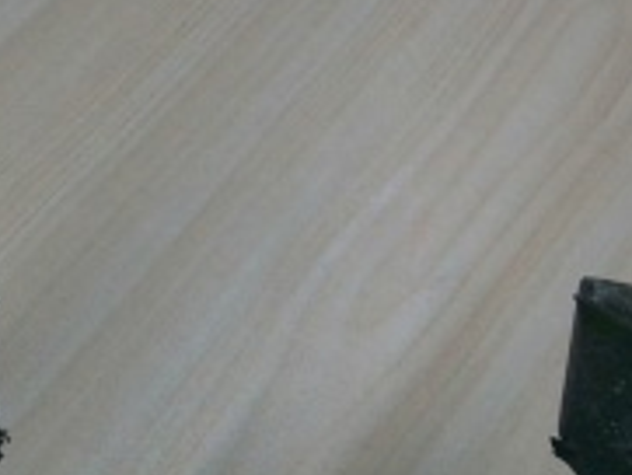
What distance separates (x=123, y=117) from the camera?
0.576ft

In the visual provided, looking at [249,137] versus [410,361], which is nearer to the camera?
[410,361]

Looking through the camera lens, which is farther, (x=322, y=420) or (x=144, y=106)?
(x=144, y=106)

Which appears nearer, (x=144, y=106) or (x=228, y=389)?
(x=228, y=389)

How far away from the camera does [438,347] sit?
0.141 m

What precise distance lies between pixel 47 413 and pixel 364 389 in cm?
6.0

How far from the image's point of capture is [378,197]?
0.521ft

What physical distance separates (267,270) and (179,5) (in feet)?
0.271

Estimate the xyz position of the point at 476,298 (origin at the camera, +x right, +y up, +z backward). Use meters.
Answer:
(0.029, -0.012, -0.146)

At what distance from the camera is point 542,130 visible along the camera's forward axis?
0.542 feet

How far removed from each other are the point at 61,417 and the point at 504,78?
4.63 inches

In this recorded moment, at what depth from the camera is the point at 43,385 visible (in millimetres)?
141

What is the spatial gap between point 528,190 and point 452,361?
0.133ft

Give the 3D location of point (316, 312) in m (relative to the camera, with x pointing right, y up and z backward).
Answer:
(0.000, -0.014, -0.146)

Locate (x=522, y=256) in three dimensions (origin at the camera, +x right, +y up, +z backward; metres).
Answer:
(0.038, -0.004, -0.150)

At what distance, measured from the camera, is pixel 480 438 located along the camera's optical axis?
132 millimetres

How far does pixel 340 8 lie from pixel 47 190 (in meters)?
0.083

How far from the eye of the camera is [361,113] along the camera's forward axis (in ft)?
0.561

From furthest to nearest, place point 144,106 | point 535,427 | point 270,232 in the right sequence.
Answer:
point 144,106 → point 270,232 → point 535,427

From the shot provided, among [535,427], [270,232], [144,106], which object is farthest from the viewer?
[144,106]

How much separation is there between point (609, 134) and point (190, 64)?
0.308 ft

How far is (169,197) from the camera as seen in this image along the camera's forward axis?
162 mm

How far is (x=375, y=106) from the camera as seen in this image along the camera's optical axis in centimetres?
17.2
